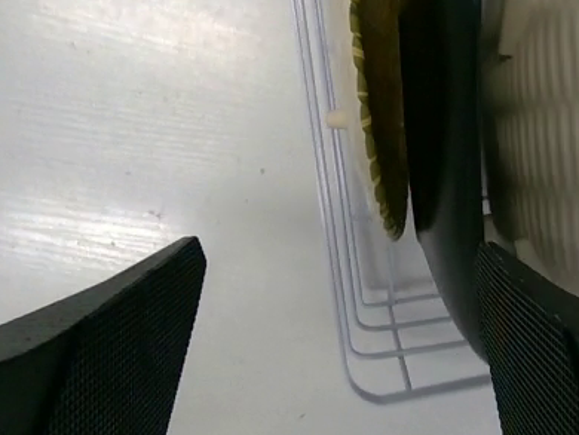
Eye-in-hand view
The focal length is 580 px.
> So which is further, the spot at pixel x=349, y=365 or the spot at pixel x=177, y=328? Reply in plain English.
Seen from the camera, of the spot at pixel x=349, y=365 and the spot at pixel x=177, y=328 the further one is the spot at pixel x=349, y=365.
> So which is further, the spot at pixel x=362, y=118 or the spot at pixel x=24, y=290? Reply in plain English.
Seen from the camera, of the spot at pixel x=362, y=118 and the spot at pixel x=24, y=290 the further one is the spot at pixel x=24, y=290.
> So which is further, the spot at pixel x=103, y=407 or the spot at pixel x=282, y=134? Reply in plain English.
Seen from the camera, of the spot at pixel x=103, y=407 and the spot at pixel x=282, y=134 the further one is the spot at pixel x=282, y=134.
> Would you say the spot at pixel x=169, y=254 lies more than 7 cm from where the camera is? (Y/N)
Y.
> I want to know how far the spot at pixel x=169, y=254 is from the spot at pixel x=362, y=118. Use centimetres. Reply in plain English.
The segment joining the spot at pixel x=169, y=254 and the spot at pixel x=362, y=118 has a length of 8.9 cm.
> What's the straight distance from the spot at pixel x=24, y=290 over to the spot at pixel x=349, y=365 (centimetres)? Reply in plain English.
The estimated distance from the spot at pixel x=349, y=365 to the spot at pixel x=24, y=290 is 22.6 cm.
